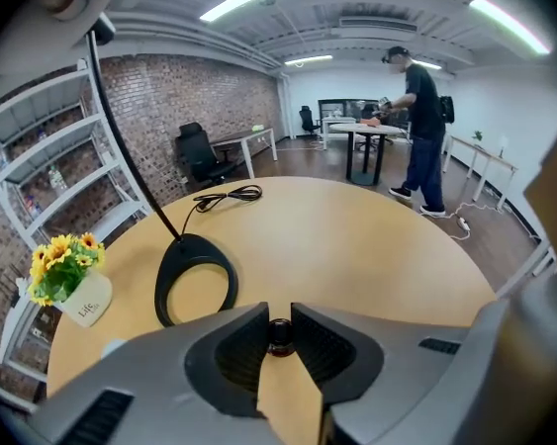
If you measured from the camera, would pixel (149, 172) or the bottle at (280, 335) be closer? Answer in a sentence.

Comparing pixel (149, 172) and the bottle at (280, 335), the smaller distance from the camera belongs to the bottle at (280, 335).

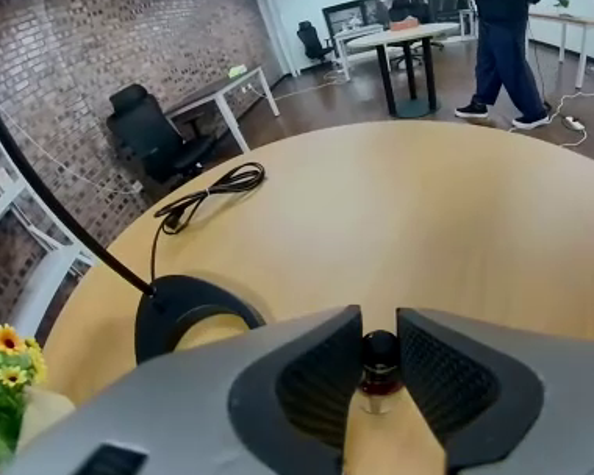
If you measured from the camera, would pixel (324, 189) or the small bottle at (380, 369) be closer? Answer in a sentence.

Comparing pixel (324, 189) and the small bottle at (380, 369), the smaller distance from the camera belongs to the small bottle at (380, 369).

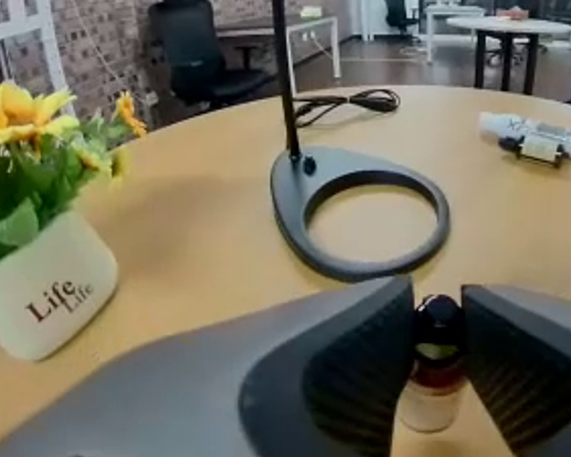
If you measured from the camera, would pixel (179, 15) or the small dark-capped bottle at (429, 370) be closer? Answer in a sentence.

Comparing pixel (179, 15) and the small dark-capped bottle at (429, 370), the smaller distance from the camera belongs to the small dark-capped bottle at (429, 370).

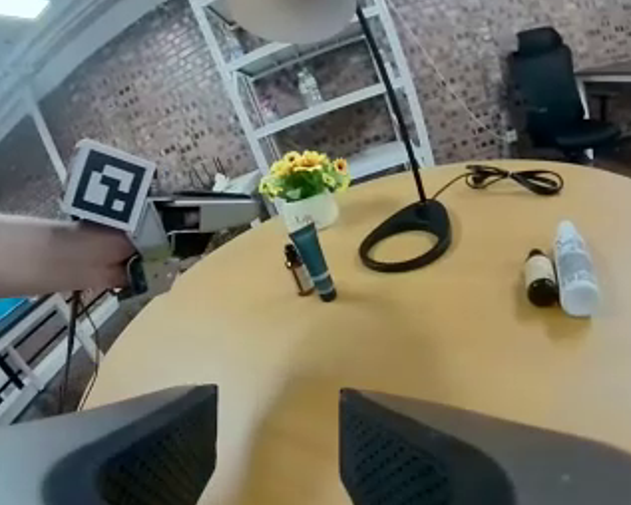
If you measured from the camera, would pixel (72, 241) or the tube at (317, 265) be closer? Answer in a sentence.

Comparing pixel (72, 241) and the tube at (317, 265), the smaller distance from the camera belongs to pixel (72, 241).

